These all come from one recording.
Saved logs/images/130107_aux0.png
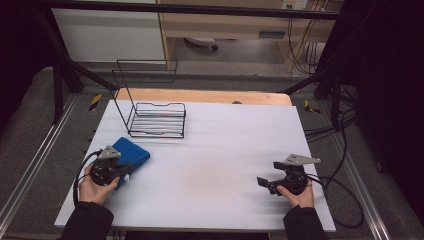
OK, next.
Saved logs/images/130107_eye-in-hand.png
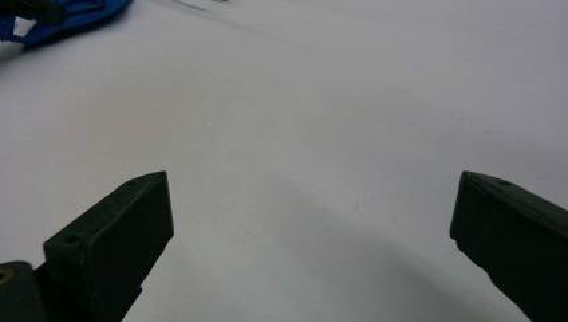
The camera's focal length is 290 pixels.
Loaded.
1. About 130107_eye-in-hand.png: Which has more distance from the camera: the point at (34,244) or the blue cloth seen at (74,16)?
blue cloth seen at (74,16)
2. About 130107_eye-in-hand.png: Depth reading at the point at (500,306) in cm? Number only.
10.9
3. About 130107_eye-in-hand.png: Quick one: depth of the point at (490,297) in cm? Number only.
11.2
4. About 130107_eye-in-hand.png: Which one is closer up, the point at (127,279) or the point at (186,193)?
point at (127,279)
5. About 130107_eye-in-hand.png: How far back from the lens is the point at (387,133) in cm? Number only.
17.1
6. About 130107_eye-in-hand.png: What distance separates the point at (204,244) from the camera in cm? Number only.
15.2
